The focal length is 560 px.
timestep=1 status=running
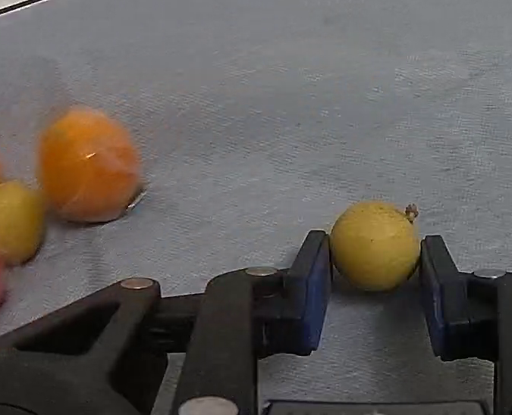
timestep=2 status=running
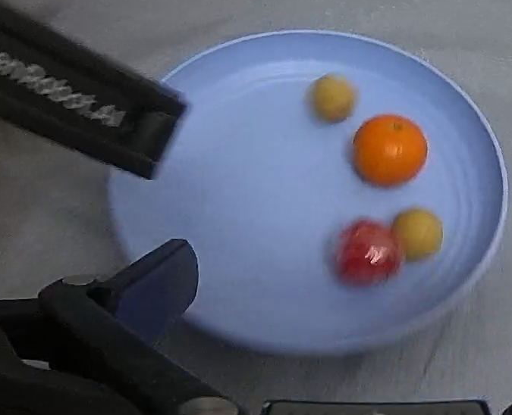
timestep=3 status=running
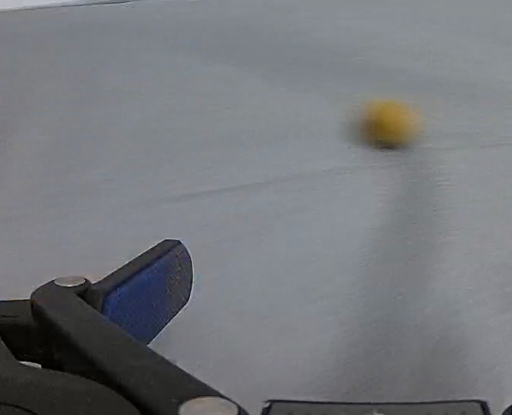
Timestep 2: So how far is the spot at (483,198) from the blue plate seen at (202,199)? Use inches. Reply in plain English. It comes to 5.7 inches.
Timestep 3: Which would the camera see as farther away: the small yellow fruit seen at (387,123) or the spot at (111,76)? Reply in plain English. That would be the spot at (111,76).
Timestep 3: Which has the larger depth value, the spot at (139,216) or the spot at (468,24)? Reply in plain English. It would be the spot at (468,24).
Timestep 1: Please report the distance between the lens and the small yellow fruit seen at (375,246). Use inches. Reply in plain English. Maybe 5.2 inches.
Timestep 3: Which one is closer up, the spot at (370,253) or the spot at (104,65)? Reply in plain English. That would be the spot at (370,253).
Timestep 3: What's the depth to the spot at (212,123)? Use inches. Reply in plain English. It's 12.3 inches away.
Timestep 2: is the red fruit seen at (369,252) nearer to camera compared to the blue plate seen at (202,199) Yes.
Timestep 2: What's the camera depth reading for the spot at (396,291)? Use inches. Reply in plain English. Estimated at 10.1 inches.
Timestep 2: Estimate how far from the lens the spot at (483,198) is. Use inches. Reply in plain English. Roughly 10.7 inches from the viewpoint.
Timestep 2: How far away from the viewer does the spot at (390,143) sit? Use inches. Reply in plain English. Approximately 11.0 inches.
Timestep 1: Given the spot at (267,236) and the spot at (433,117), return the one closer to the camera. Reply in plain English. the spot at (267,236)
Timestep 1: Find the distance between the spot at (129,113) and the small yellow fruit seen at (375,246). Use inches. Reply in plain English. Around 5.1 inches.
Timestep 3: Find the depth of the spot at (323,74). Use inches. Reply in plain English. Somewhere near 13.1 inches.
